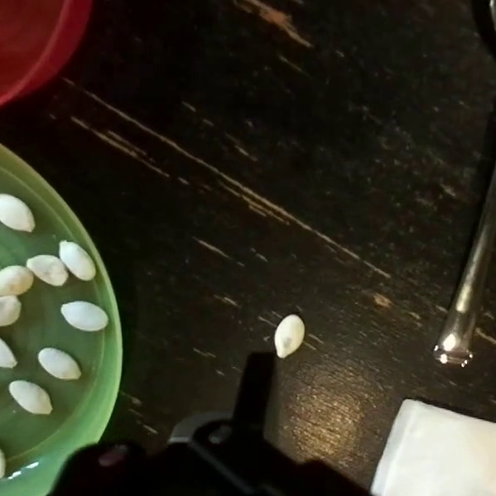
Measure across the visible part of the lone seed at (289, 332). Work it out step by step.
Physical size ≈ 1.8 cm
Edge pixels: (289, 315), (289, 355)
Size in the image = 355 − 315 = 40 px
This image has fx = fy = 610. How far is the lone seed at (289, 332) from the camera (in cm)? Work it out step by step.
Distance from the camera = focal length × physical size ÷ size in the image = 610 × 1.8 ÷ 40 = 27.4 cm
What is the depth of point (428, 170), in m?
0.252
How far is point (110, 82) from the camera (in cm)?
24.7
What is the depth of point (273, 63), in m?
0.243
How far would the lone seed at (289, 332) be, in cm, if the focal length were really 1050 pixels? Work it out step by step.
Distance from the camera = focal length × physical size ÷ size in the image = 1050 × 1.8 ÷ 40 = 47.2 cm
